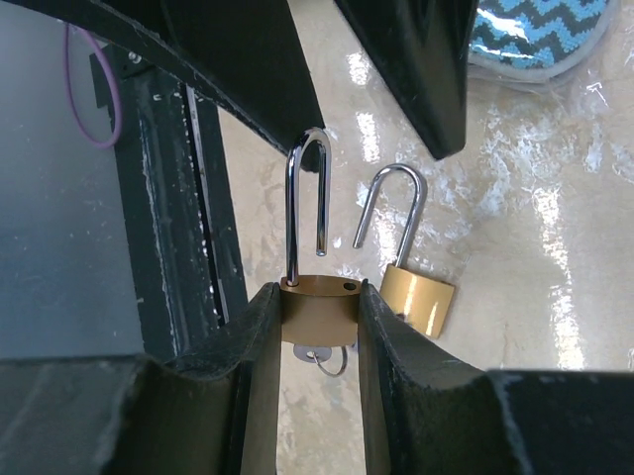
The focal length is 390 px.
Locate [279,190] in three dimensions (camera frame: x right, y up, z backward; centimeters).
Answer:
(-4.3, 5.1, -37.4)

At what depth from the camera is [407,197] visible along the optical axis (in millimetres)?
323

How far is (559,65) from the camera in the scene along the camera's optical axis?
9.09 inches

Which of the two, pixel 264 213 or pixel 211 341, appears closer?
pixel 211 341

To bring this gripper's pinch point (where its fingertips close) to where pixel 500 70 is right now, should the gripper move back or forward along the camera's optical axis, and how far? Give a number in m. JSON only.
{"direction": "forward", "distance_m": 0.097}

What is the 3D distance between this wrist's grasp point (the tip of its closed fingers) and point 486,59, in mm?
196

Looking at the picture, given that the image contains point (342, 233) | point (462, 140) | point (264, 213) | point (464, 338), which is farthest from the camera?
point (264, 213)

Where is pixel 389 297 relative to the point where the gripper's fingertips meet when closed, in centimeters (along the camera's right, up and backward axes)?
(5.4, -2.6, -16.8)

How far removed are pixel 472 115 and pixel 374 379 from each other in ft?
0.894

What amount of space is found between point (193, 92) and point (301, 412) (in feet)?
1.143

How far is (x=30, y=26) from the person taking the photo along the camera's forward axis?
0.505 meters

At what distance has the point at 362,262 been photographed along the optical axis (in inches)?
13.52

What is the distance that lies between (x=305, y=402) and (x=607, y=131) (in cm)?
33.3

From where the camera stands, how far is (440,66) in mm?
101

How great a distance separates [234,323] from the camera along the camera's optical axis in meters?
0.101

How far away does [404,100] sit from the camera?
99 millimetres

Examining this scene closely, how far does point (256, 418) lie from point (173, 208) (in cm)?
39.1

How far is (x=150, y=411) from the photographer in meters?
0.036

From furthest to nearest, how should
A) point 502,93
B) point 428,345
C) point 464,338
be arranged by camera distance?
1. point 464,338
2. point 502,93
3. point 428,345

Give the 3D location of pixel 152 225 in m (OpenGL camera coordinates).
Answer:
(-0.194, 0.021, -0.437)

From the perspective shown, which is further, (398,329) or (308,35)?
(308,35)

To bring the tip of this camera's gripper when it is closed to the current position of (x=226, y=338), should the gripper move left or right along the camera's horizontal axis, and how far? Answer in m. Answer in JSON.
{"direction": "left", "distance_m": 0.021}

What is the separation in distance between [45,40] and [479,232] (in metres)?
0.577

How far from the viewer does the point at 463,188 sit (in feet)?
1.000

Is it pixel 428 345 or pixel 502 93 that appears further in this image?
pixel 502 93

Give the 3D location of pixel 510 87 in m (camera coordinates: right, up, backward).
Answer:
(0.135, 0.114, -0.281)

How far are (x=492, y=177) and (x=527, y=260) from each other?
6.8 centimetres
